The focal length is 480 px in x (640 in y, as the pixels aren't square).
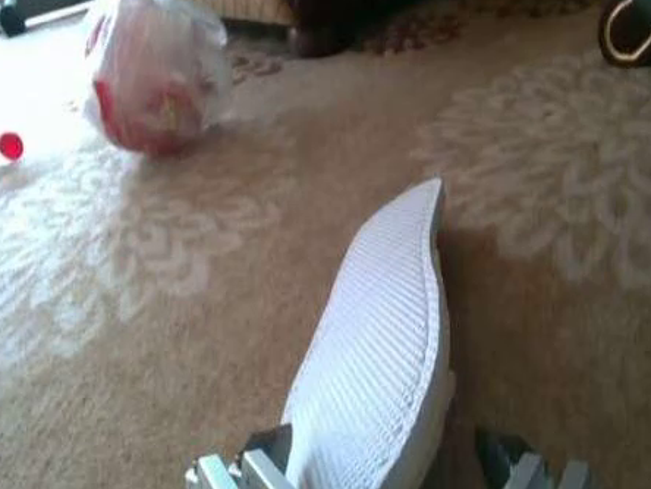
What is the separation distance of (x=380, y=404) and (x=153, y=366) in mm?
213

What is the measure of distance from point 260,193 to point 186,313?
0.160 m

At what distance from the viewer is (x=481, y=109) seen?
1.827ft

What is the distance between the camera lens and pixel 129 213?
21.45 inches

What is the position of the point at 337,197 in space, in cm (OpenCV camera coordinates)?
(1.3, -3.4, 47.3)

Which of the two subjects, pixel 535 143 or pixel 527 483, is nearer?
pixel 527 483

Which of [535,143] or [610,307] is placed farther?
[535,143]

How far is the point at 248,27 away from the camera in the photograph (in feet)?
3.710

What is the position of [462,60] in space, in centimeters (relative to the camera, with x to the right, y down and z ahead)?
(19.9, -19.9, 69.0)

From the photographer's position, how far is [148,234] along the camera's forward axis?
496 millimetres

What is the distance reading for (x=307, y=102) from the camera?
69.5 centimetres

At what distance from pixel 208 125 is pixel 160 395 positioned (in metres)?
0.413

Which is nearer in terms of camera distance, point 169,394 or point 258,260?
point 169,394

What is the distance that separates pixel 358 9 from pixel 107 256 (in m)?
0.571

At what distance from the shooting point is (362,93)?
67.6 centimetres

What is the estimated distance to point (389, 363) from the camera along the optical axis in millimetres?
205

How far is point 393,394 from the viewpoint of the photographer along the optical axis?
0.193m
